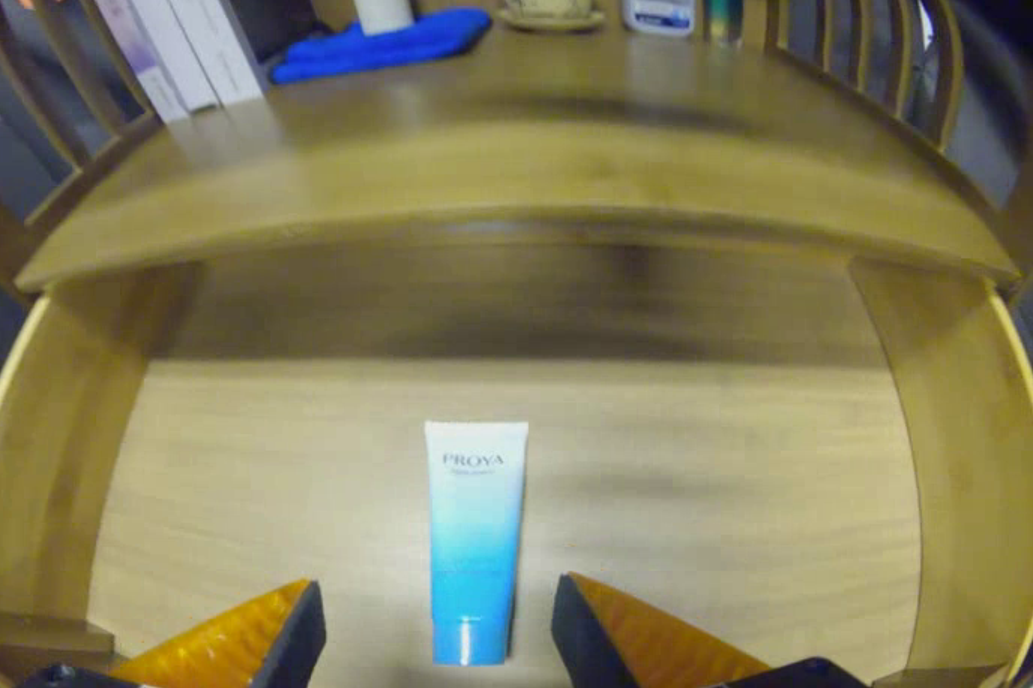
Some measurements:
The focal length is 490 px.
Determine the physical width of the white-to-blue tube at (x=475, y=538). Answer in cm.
approximately 3.7 cm
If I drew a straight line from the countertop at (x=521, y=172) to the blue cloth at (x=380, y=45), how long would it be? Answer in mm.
approximately 215 mm
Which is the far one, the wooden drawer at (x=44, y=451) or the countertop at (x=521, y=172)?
the wooden drawer
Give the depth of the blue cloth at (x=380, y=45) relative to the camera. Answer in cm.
approximately 23.7 cm
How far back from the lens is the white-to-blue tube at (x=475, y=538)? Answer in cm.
approximately 19.2 cm
